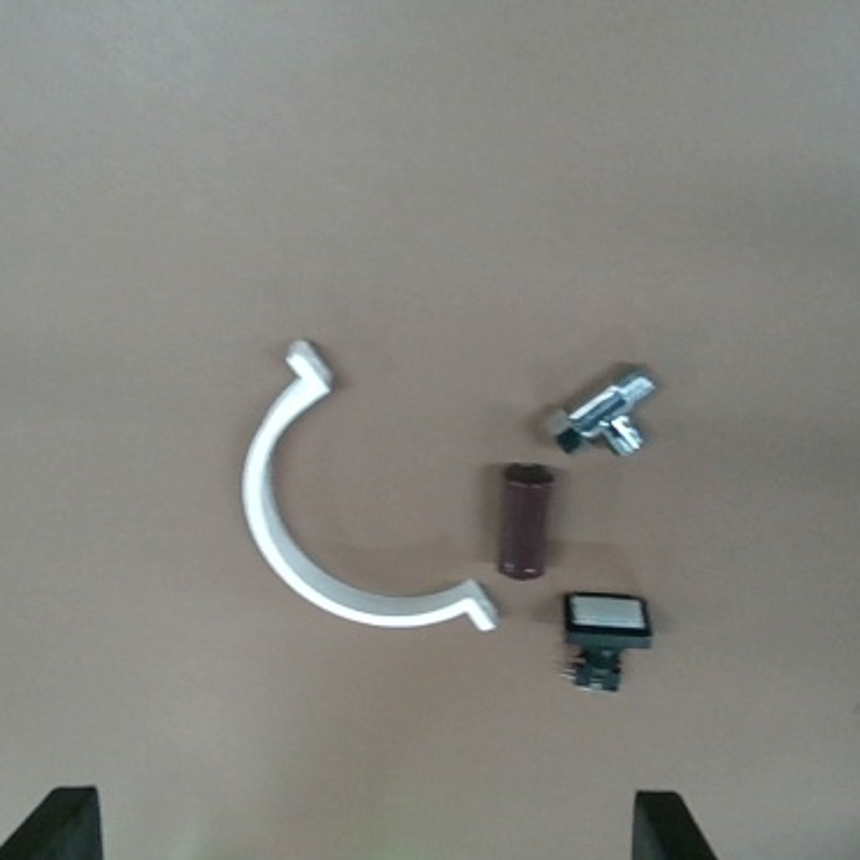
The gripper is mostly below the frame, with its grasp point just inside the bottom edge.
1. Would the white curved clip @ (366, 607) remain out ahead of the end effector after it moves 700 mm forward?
No.
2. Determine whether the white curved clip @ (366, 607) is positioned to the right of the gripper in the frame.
No.
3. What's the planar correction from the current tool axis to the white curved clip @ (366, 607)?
Left 25 mm and down 36 mm.
